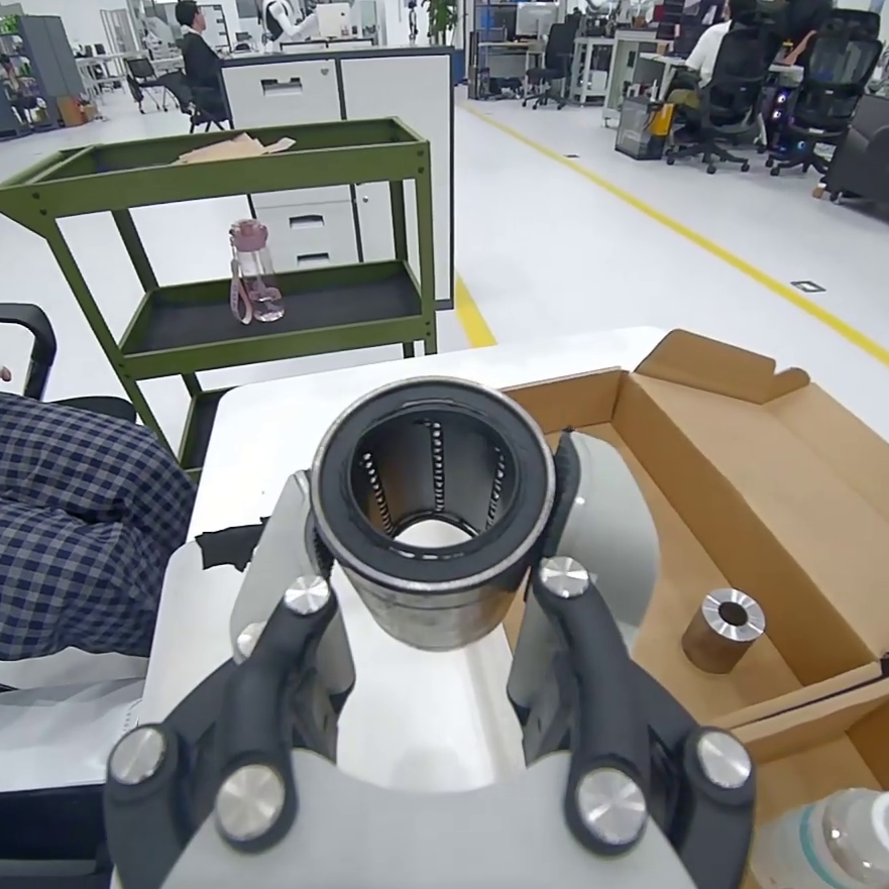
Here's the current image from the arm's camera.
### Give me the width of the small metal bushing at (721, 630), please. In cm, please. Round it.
Probably around 4 cm.

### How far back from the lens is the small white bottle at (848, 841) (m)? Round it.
The camera is 0.18 m from the small white bottle at (848, 841).

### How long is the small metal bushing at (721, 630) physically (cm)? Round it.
About 6 cm.

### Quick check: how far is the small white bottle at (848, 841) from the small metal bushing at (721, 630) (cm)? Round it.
About 13 cm apart.

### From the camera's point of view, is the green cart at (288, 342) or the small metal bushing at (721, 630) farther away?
The green cart, it's more distant.

